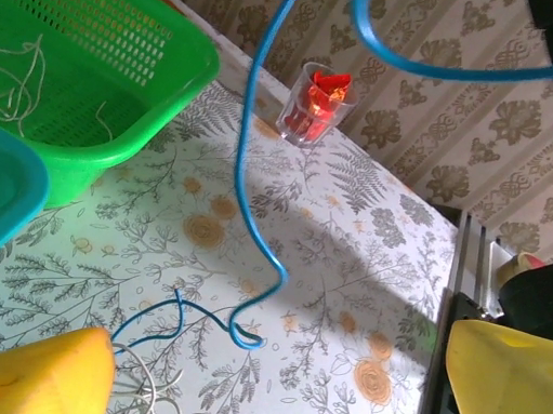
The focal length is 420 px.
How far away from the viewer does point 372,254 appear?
1.634 ft

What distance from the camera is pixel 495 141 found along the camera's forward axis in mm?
630

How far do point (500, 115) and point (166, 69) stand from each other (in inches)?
18.72

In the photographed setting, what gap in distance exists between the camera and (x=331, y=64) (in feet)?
2.246

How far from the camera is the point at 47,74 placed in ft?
1.343

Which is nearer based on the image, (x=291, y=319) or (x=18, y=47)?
(x=291, y=319)

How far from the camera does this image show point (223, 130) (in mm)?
508

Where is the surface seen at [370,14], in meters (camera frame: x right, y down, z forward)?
(0.142, -0.290, 0.624)

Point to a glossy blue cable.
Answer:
(242, 146)

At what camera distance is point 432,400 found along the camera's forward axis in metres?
0.401

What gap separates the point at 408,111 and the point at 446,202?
168mm

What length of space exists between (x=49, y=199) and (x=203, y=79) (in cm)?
16.4

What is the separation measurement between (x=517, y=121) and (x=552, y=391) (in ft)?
2.098

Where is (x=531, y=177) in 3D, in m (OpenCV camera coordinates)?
(0.384, -0.044, 0.631)

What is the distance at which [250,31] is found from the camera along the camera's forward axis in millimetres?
723

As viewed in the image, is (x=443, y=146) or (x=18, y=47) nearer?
(x=18, y=47)

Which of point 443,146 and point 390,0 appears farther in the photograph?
point 443,146

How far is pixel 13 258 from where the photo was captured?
289 mm
